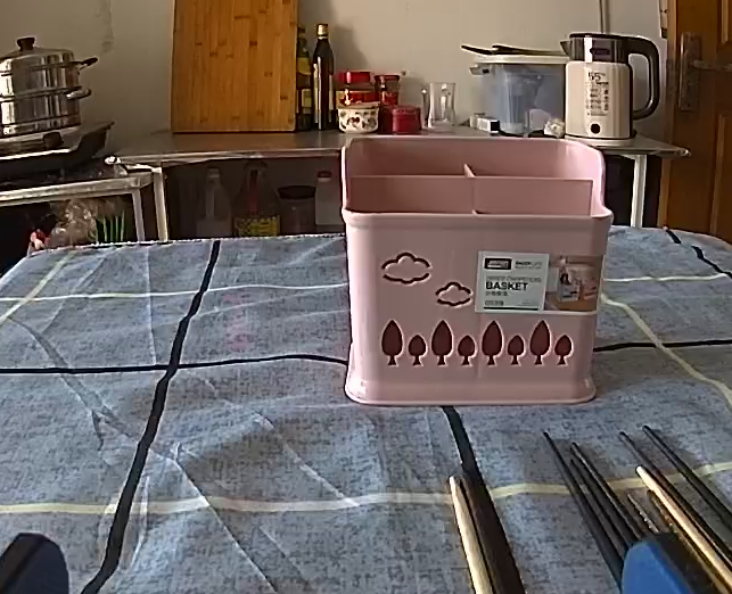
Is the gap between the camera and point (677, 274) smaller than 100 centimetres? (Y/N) Y.
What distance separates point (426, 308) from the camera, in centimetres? 38.0 centimetres.
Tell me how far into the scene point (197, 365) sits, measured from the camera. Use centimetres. 43.4 centimetres.
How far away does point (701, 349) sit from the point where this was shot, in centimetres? 45.0 centimetres.
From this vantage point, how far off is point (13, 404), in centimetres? 38.1 centimetres.
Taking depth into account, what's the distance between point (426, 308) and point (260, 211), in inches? 52.8 inches.
